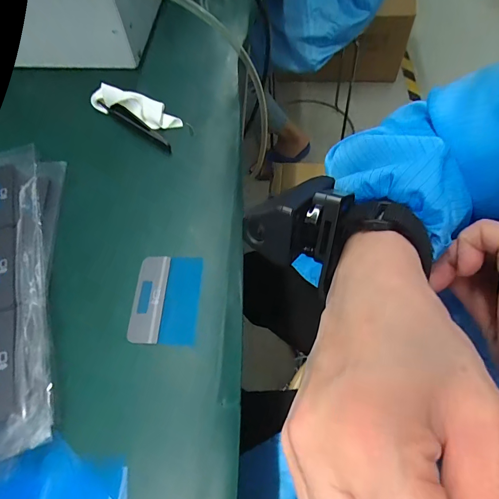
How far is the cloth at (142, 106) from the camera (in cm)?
36.9
